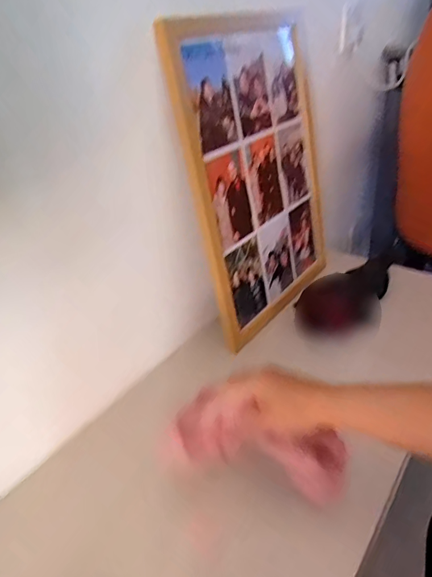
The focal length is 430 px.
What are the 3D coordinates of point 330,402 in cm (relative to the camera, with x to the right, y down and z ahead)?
(11.0, 11.0, 41.6)

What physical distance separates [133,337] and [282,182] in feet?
1.198

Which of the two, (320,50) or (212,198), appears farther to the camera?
(320,50)

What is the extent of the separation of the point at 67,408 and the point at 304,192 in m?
0.544

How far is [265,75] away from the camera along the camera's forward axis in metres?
0.671

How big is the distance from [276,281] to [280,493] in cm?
34.7

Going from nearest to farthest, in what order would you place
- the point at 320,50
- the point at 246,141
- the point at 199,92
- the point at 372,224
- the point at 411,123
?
1. the point at 199,92
2. the point at 246,141
3. the point at 320,50
4. the point at 411,123
5. the point at 372,224

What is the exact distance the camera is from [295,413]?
0.427 meters

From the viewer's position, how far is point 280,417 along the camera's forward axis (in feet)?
1.413

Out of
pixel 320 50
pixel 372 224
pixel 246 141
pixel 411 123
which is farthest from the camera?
pixel 372 224

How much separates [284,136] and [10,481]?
629 millimetres

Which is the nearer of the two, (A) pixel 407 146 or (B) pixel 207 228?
(B) pixel 207 228

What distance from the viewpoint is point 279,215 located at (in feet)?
2.417

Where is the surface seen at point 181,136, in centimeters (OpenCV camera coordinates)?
(-4.3, -19.1, 54.5)

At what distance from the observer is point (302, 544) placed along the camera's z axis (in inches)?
19.49

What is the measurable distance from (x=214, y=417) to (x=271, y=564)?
194 millimetres

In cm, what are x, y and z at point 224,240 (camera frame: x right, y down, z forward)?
(1.2, -7.0, 62.6)

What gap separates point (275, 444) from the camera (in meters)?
0.432

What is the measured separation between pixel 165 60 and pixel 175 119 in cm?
6.6

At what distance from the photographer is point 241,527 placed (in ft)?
1.662

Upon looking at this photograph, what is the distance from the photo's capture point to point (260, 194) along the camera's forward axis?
0.693 metres

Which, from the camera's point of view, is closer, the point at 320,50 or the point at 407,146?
the point at 320,50

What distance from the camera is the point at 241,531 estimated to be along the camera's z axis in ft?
1.658
